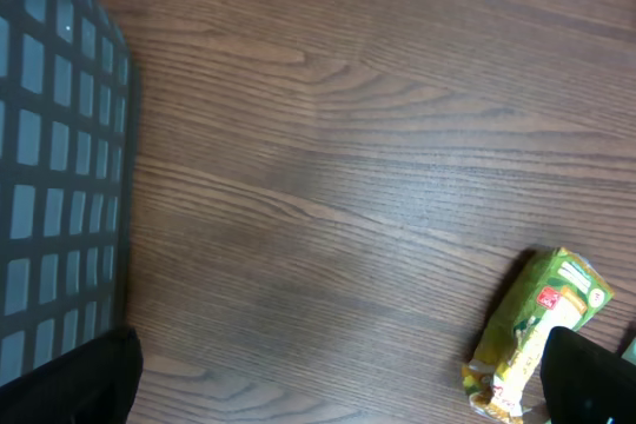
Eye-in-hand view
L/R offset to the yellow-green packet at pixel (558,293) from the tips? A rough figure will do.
6 in right
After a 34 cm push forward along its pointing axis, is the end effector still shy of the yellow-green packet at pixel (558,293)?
no
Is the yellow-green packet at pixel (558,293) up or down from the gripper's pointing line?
down
